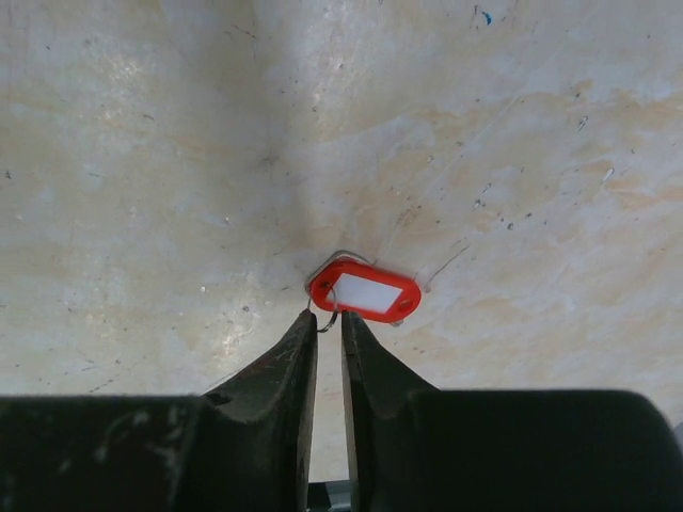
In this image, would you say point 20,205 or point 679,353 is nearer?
point 20,205

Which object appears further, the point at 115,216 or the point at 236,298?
the point at 236,298

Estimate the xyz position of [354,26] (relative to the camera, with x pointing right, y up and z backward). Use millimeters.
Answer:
(3, 57, -101)

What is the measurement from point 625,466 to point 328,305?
5.24 inches

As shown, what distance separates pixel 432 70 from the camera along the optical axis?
4.45 inches

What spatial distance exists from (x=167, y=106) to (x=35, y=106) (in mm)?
29

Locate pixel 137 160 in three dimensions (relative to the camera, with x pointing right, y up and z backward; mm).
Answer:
(-54, 26, -110)

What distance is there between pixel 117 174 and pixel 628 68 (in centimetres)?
15.3

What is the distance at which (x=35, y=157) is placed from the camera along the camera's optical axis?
0.104 m

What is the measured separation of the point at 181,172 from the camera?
0.115 meters

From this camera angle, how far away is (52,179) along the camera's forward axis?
10.8cm

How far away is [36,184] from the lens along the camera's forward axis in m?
0.108

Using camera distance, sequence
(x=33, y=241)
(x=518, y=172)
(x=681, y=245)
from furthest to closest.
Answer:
(x=681, y=245), (x=518, y=172), (x=33, y=241)

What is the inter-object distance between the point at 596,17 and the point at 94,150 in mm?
139

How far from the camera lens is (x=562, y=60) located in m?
0.119

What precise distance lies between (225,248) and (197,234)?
0.010 m

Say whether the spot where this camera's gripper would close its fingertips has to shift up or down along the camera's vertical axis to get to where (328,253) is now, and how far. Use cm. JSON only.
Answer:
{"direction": "up", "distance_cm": 2.2}

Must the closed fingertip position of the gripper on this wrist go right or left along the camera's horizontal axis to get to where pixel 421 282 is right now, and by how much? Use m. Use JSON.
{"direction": "right", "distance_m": 0.036}

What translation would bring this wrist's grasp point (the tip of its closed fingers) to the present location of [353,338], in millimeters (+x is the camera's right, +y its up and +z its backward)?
(7, -1, 39)

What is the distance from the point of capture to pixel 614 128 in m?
0.140

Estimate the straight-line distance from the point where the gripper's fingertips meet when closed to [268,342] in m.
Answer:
0.037

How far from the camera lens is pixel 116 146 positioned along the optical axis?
0.107m

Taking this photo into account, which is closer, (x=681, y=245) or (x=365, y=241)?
(x=365, y=241)

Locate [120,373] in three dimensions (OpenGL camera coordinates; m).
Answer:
(-0.087, -0.045, -0.163)

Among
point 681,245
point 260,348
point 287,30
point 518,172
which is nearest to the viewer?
point 287,30

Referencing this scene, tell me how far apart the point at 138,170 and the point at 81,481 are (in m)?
0.099

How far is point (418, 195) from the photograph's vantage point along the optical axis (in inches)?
5.50
